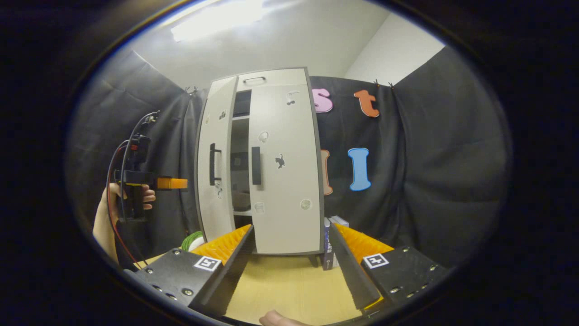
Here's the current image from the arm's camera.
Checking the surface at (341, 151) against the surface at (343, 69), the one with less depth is the surface at (341, 151).
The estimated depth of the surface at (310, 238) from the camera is 49.9cm.
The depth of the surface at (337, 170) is 89.8cm.
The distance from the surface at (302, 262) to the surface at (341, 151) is 76.9cm.
